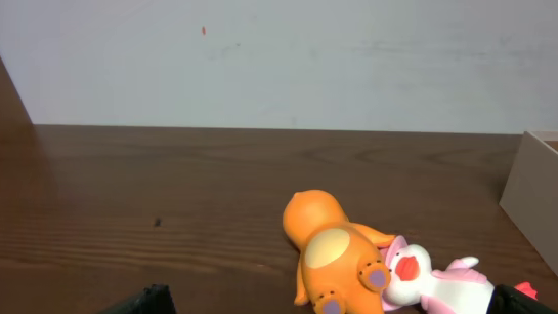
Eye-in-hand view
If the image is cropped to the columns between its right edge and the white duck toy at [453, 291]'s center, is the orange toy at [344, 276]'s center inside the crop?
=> no
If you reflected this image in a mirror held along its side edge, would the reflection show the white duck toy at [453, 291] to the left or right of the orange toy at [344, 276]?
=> left
